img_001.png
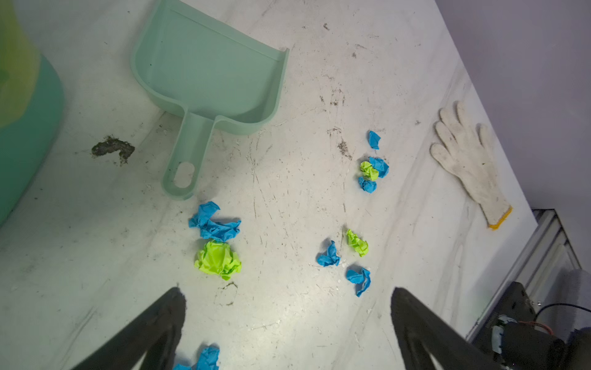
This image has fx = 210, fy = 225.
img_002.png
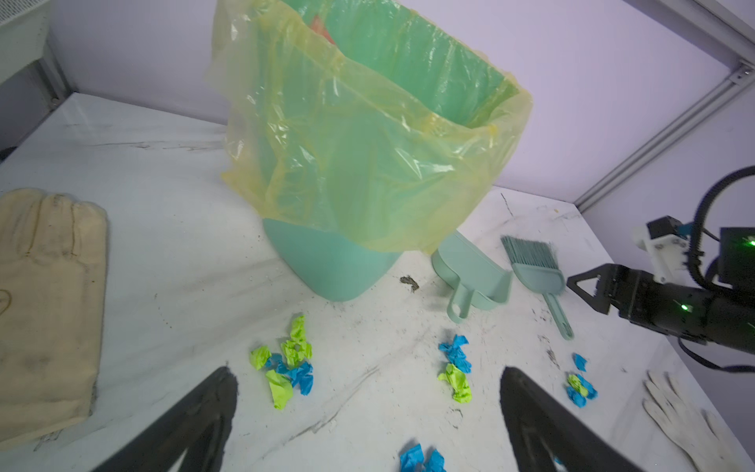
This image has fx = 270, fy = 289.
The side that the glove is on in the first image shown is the right.
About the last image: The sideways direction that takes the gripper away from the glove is right.
